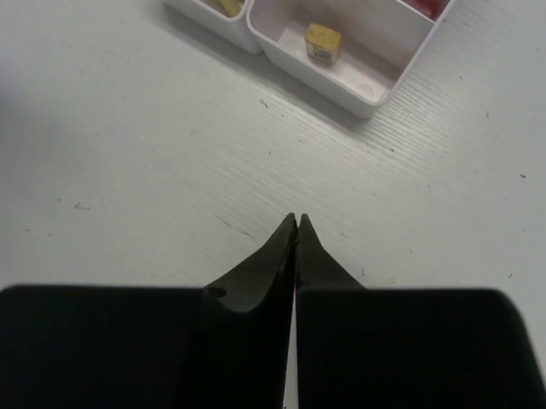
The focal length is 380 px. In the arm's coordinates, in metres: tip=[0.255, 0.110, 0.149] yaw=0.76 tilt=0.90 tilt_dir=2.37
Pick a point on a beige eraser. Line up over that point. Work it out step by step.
Beige eraser: pixel (323, 41)
Where the gripper would land: (314, 204)
Gap right in the picture ~ 0.007 m
Gap up in the picture ~ 0.108 m
Picture right, in the arm's axes = (cos(yaw), sin(yaw)) = (cos(0.76), sin(0.76)) = (0.725, 0.689)
Picture up, in the arm's axes = (-sin(yaw), cos(yaw)) = (-0.689, 0.725)
Move = gap right * picture right + gap up * picture up = 0.007 * (0.725, 0.689) + 0.108 * (-0.689, 0.725) = (-0.069, 0.083) m
New position = tip + move = (0.255, 0.110) + (-0.069, 0.083) = (0.186, 0.193) m
Distance to move = sqrt((-0.069)**2 + 0.083**2) = 0.108 m
Lined up to begin with (within 0.02 m)? 0.108 >= 0.02, so no
